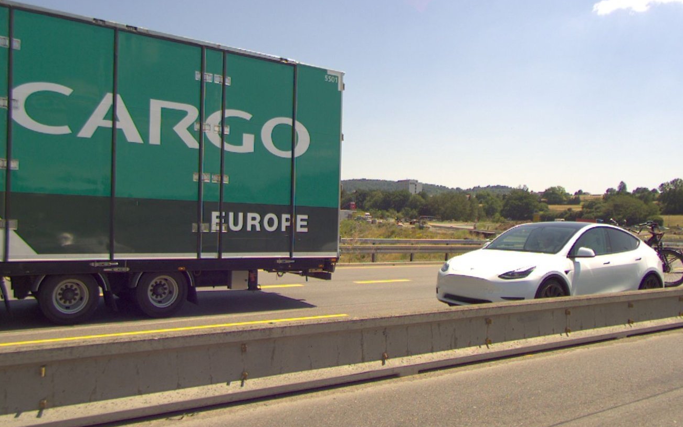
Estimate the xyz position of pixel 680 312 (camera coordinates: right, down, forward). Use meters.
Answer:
(5.31, 1.51, 8.63)

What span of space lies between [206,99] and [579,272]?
6.50 m

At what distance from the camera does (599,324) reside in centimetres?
726

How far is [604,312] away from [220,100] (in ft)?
20.7

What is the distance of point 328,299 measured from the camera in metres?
9.43

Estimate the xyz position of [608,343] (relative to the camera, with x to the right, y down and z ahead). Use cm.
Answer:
(333, 157, 680)

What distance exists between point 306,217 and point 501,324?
12.9 feet

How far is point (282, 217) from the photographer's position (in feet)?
28.7

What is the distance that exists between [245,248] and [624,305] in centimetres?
568

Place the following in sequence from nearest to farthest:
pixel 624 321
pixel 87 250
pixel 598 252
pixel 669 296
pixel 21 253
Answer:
pixel 21 253, pixel 87 250, pixel 624 321, pixel 669 296, pixel 598 252

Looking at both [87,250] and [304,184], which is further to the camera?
[304,184]

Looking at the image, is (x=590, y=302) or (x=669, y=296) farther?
(x=669, y=296)

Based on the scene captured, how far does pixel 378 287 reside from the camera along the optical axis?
11.6m

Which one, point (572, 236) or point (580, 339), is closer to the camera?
point (580, 339)

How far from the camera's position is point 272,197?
862 centimetres

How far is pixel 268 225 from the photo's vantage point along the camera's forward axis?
8.58 m

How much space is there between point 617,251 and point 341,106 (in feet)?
17.7

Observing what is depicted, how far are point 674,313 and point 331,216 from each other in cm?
562

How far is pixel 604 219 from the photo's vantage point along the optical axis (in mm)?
9577

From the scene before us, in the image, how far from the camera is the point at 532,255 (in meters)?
8.50

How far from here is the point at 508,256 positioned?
8.67m

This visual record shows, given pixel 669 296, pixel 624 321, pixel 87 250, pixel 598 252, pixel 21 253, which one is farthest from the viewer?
pixel 598 252

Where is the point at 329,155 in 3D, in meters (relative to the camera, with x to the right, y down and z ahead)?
(-0.23, -1.00, 9.29)
